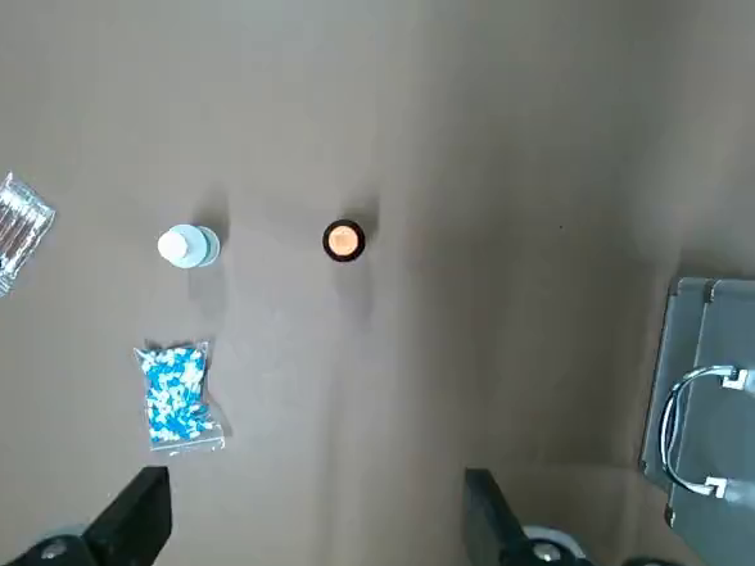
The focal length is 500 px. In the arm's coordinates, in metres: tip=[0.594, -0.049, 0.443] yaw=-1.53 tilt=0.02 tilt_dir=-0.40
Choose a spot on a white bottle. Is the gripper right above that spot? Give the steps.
White bottle: at (188, 247)
Where the gripper would land: (342, 317)
Error right in the picture ≈ -0.156 m
Error up in the picture ≈ 0.082 m
Picture right, in the arm's axes = (cos(yaw), sin(yaw)) = (cos(-1.53), sin(-1.53)) = (0.041, -0.999)
Picture up, in the arm's axes = (-sin(yaw), cos(yaw)) = (0.999, 0.041)
Move = error right × picture right + error up × picture up = -0.156 × (0.041, -0.999) + 0.082 × (0.999, 0.041) = (0.076, 0.159) m
Goal = tip + move = (0.594, -0.049) + (0.076, 0.159) = (0.670, 0.110) m
Length of the move = √(0.076² + 0.159²) = 0.176 m
Lined up (within 0.02 m)? 0.176 ≥ 0.02, so no
